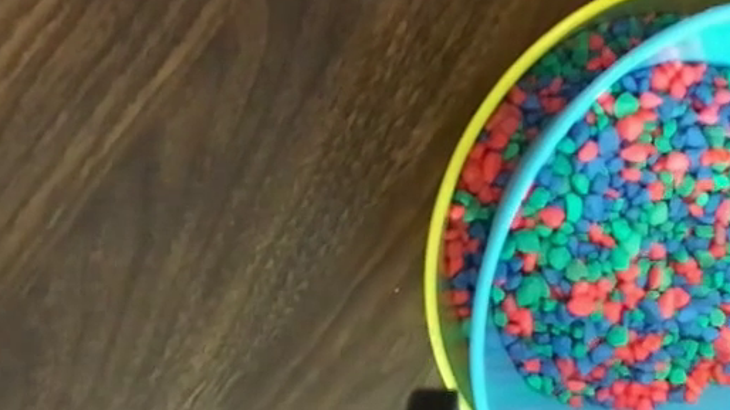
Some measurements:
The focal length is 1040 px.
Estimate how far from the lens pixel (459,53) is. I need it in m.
0.35 metres.

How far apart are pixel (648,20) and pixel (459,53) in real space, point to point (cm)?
7 centimetres.

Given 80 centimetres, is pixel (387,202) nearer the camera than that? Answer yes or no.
Yes.

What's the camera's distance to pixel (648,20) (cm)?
29 centimetres.

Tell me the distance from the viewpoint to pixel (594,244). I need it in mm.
329 millimetres.

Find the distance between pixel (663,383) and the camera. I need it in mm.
359 millimetres.

